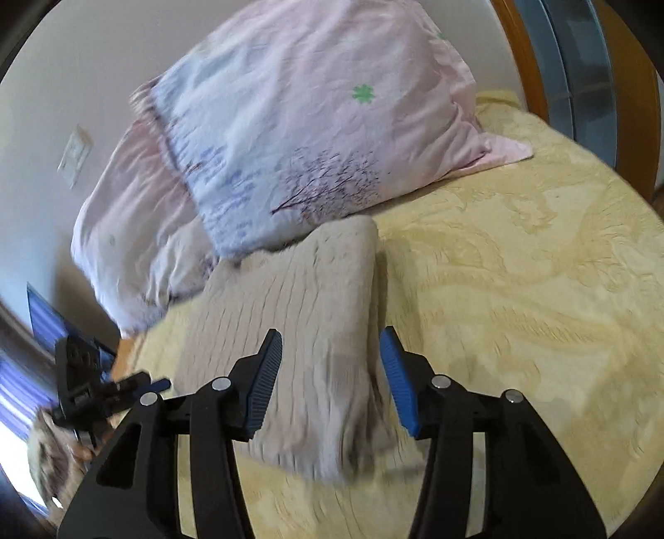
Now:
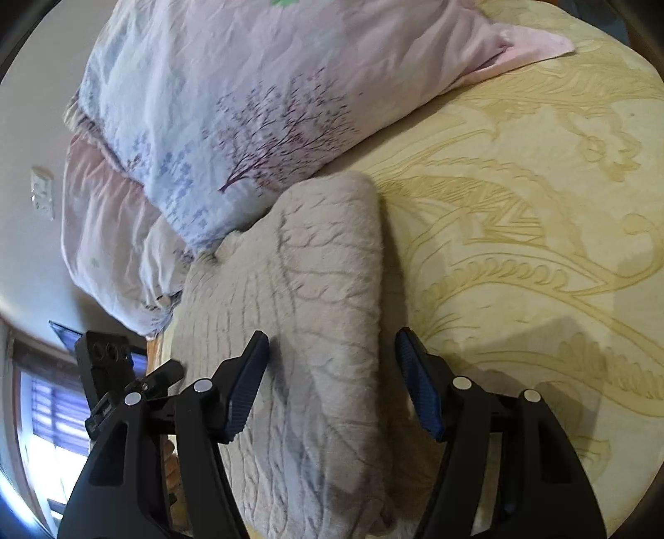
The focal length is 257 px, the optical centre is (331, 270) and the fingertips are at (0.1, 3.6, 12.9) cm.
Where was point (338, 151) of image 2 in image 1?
[362, 206]
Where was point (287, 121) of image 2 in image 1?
[339, 178]
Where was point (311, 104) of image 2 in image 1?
[357, 172]
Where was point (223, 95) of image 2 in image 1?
[302, 146]
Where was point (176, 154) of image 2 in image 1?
[246, 174]
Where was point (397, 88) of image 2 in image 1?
[410, 173]
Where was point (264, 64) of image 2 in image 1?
[337, 136]
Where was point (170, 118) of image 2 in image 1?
[254, 145]
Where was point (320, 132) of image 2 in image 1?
[357, 191]
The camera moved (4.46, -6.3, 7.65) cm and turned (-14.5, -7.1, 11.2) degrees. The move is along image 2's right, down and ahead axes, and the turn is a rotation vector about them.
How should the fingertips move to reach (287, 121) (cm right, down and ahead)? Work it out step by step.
In image 1: (339, 178)
Lens distortion: too large to triangulate
Depth by eye ≈ 15.7 cm
Right of the camera ≈ -3.1 cm
Down from the camera ≈ -10.5 cm
From the fingertips = (right, down, depth) − fingertips = (-3.1, -10.5, 15.7) − (0.1, 3.6, 12.9) = (-3.2, -14.1, 2.8) cm
Would closing now pinch that exact spot? no
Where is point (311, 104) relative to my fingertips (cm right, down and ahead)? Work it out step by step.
In image 1: (357, 172)
Lens distortion: too large to triangulate
Depth by eye ≈ 14.6 cm
Right of the camera ≈ -1.4 cm
Down from the camera ≈ -11.1 cm
From the fingertips = (right, down, depth) − fingertips = (-1.4, -11.1, 14.6) − (0.1, 3.6, 12.9) = (-1.5, -14.7, 1.7) cm
Would closing now pinch that exact spot? no
